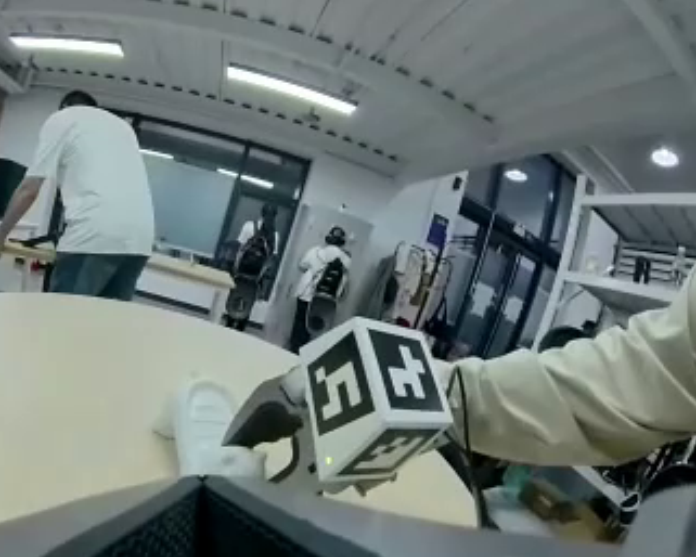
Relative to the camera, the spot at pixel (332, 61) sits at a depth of 275.3 centimetres.
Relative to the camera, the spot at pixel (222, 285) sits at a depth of 218.2 centimetres.
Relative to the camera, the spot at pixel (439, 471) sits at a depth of 55.3 centimetres.
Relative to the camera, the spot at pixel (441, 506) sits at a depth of 44.5 centimetres.
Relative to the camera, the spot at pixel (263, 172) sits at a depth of 487.8 centimetres.
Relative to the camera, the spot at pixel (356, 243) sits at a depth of 481.9 centimetres.
